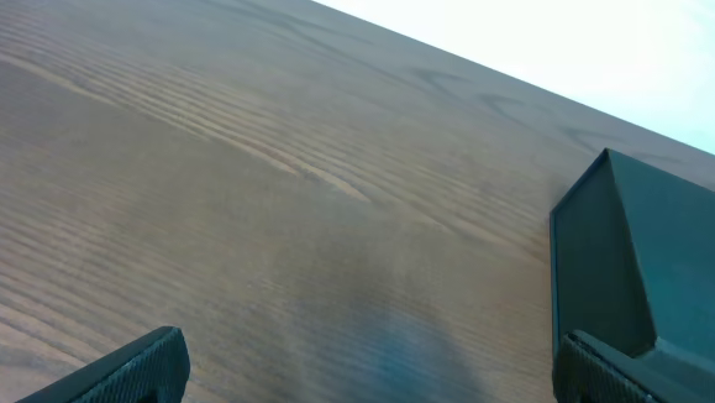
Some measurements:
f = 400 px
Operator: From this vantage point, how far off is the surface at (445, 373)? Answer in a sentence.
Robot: The camera is 0.239 m from the surface at (445, 373).
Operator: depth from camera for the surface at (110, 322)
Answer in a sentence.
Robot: It's 0.214 m away.
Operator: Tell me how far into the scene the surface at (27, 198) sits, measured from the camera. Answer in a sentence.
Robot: I'd estimate 0.252 m.
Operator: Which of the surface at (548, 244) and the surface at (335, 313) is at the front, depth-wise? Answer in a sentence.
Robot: It's the surface at (335, 313).
